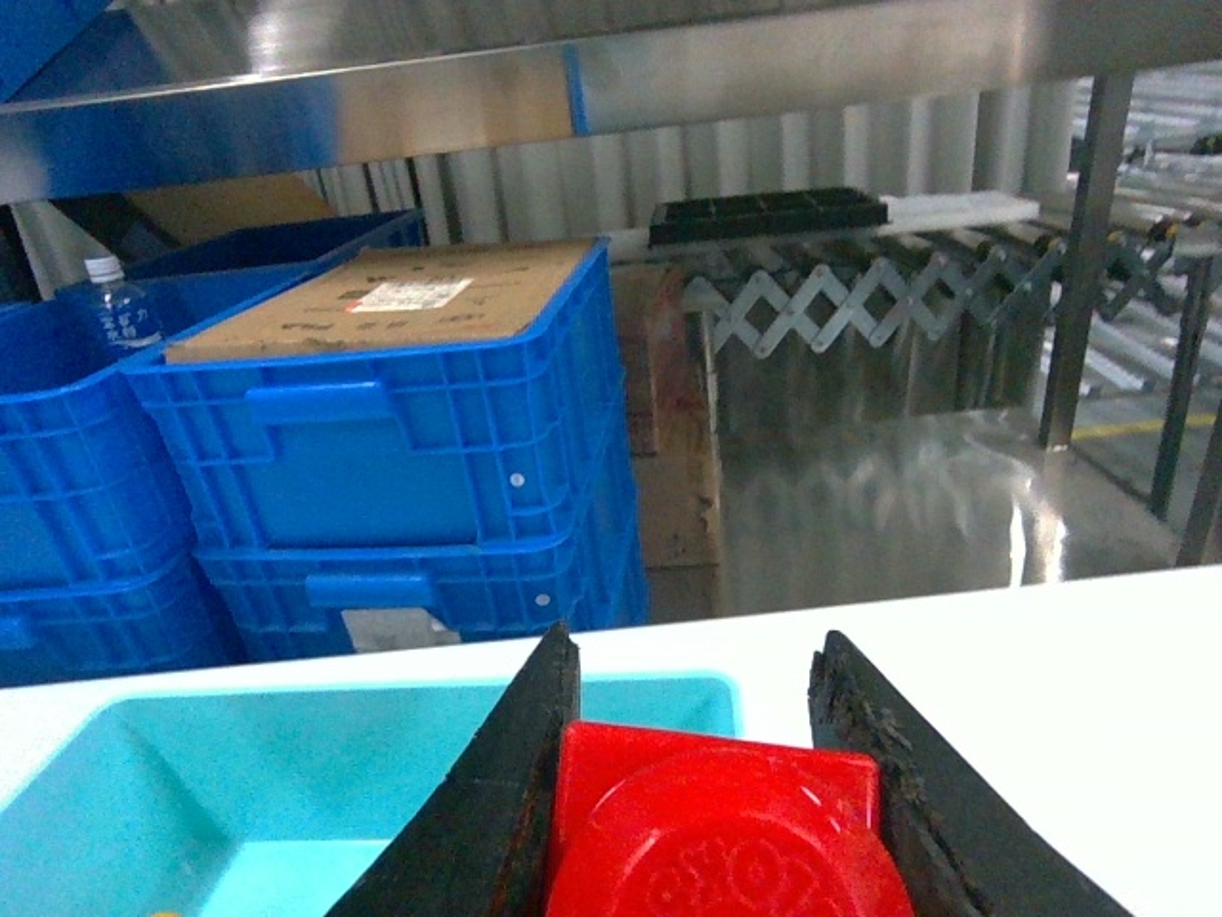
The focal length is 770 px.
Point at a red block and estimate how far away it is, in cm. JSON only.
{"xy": [716, 843], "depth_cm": 6.5}
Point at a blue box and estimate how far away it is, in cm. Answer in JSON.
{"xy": [228, 774], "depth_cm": 39.5}
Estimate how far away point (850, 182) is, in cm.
190.7
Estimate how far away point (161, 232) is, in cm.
132.5
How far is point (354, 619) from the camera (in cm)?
63.5
